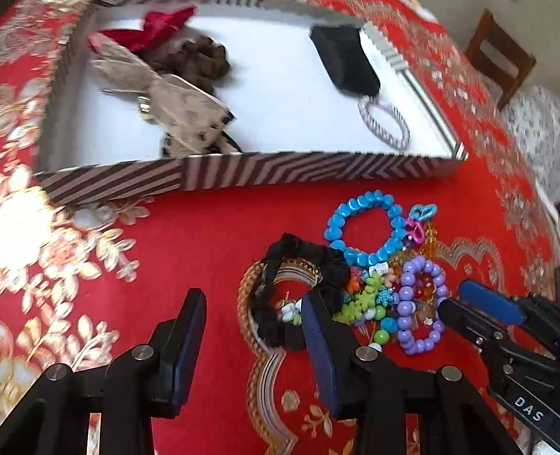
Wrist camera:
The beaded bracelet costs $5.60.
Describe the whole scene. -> A black gripper is held over a table covered with a red patterned cloth. A pile of colourful beaded jewellery and a black fabric band lies on the cloth. Behind it is a white tray holding several fabric hair accessories.
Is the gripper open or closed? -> The gripper is open, with a gap between its black fingers.
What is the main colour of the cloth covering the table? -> Red
Measure point [206, 176] to point [178, 172], straight line. (Unit: mm) Answer in JSON. -> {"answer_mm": 17}
Tell me how far into the scene the black scrunchie at [294, 284] sits, measured from the camera. (Unit: mm) Answer in JSON. -> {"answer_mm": 169}
Please give distance of the black scrunchie at [294, 284] from point [234, 252]. (Unit: mm) Answer in JSON. -> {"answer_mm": 39}
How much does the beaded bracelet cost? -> The beaded bracelet costs $5.60.
